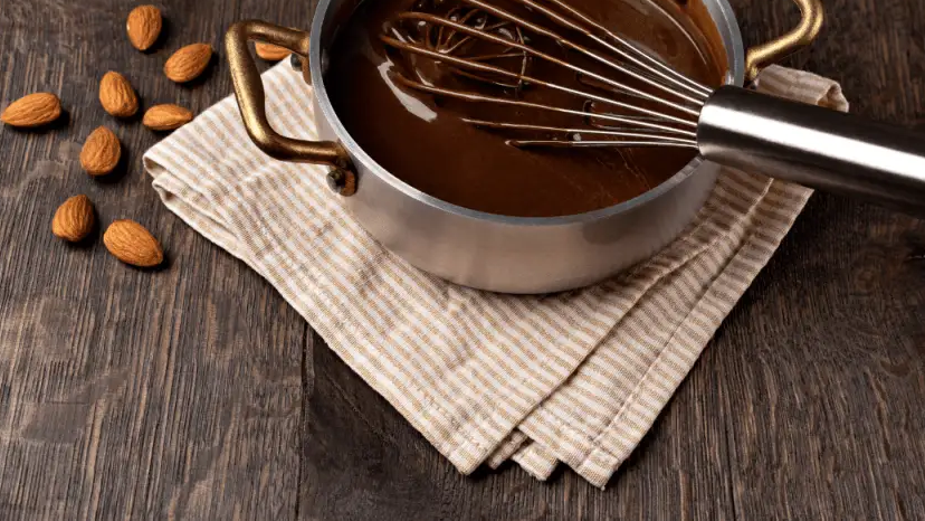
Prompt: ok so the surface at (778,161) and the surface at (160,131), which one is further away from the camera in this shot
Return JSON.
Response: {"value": "surface at (160,131)"}

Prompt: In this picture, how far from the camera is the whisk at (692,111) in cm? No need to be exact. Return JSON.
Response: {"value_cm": 66}

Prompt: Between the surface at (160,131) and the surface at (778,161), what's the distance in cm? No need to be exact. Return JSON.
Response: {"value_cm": 29}

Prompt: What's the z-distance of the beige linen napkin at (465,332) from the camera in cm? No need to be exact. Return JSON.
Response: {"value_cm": 70}

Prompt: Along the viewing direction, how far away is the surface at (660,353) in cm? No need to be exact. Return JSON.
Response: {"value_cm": 70}

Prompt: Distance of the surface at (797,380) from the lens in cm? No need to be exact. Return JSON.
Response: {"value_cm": 70}

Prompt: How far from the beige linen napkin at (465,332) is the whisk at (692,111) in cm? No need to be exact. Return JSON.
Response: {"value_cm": 13}

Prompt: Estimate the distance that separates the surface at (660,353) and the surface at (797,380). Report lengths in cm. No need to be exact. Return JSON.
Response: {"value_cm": 6}

